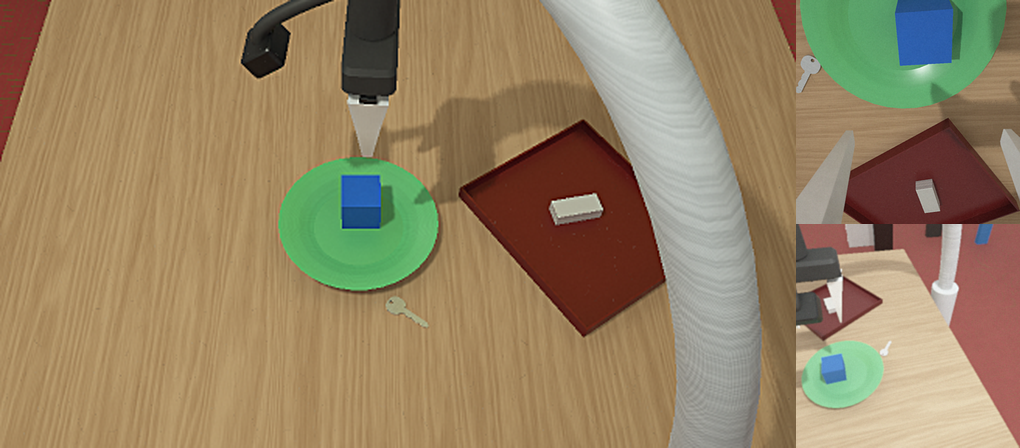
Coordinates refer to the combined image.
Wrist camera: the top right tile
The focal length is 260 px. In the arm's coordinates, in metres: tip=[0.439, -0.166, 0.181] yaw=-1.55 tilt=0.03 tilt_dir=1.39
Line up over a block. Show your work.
Block: pixel (924, 31)
Where the gripper would land: (922, 48)
Offset right in the image ~ 0.001 m
Offset up in the image ~ 0.014 m
Image right, in the arm's axes = (cos(yaw), sin(yaw)) = (cos(-1.55), sin(-1.55)) = (0.021, -1.000)
Image up, in the arm's axes = (-sin(yaw), cos(yaw)) = (1.000, 0.021)
Move = offset right * image right + offset up * image up = 0.001 * (0.021, -1.000) + 0.014 * (1.000, 0.021) = (0.014, -0.001) m
Target = tip + move = (0.439, -0.166) + (0.014, -0.001) = (0.453, -0.167) m
Length of the move = sqrt(0.014**2 + (-0.001)**2) = 0.014 m
Lined up already (within 0.02 m)? 0.014 < 0.02, so yes
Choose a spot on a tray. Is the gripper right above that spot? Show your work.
Tray: pixel (924, 162)
Where the gripper would land: (922, 48)
Offset right in the image ~ 0.008 m
Offset up in the image ~ -0.181 m
Image right, in the arm's axes = (cos(yaw), sin(yaw)) = (cos(-1.55), sin(-1.55)) = (0.021, -1.000)
Image up, in the arm's axes = (-sin(yaw), cos(yaw)) = (1.000, 0.021)
Move = offset right * image right + offset up * image up = 0.008 * (0.021, -1.000) + (-0.181) * (1.000, 0.021) = (-0.181, -0.012) m
Target = tip + move = (0.439, -0.166) + (-0.181, -0.012) = (0.258, -0.178) m
Length of the move = sqrt((-0.181)**2 + (-0.012)**2) = 0.181 m
Lined up (within 0.02 m)? 0.181 >= 0.02, so no
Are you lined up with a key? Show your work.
Key: pixel (808, 69)
Where the gripper would land: (922, 48)
Offset right in the image ~ -0.121 m
Offset up in the image ~ -0.042 m
Image right, in the arm's axes = (cos(yaw), sin(yaw)) = (cos(-1.55), sin(-1.55)) = (0.021, -1.000)
Image up, in the arm's axes = (-sin(yaw), cos(yaw)) = (1.000, 0.021)
Move = offset right * image right + offset up * image up = -0.121 * (0.021, -1.000) + (-0.042) * (1.000, 0.021) = (-0.045, 0.120) m
Target = tip + move = (0.439, -0.166) + (-0.045, 0.120) = (0.394, -0.046) m
Length of the move = sqrt((-0.045)**2 + 0.120**2) = 0.128 m
Lined up (within 0.02 m)? 0.128 >= 0.02, so no
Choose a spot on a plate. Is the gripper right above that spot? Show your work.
Plate: pixel (873, 53)
Where the gripper would land: (922, 48)
Offset right in the image ~ -0.048 m
Offset up in the image ~ -0.023 m
Image right, in the arm's axes = (cos(yaw), sin(yaw)) = (cos(-1.55), sin(-1.55)) = (0.021, -1.000)
Image up, in the arm's axes = (-sin(yaw), cos(yaw)) = (1.000, 0.021)
Move = offset right * image right + offset up * image up = -0.048 * (0.021, -1.000) + (-0.023) * (1.000, 0.021) = (-0.024, 0.048) m
Target = tip + move = (0.439, -0.166) + (-0.024, 0.048) = (0.415, -0.118) m
Length of the move = sqrt((-0.024)**2 + 0.048**2) = 0.054 m
Lined up (within 0.02 m)? 0.054 >= 0.02, so no
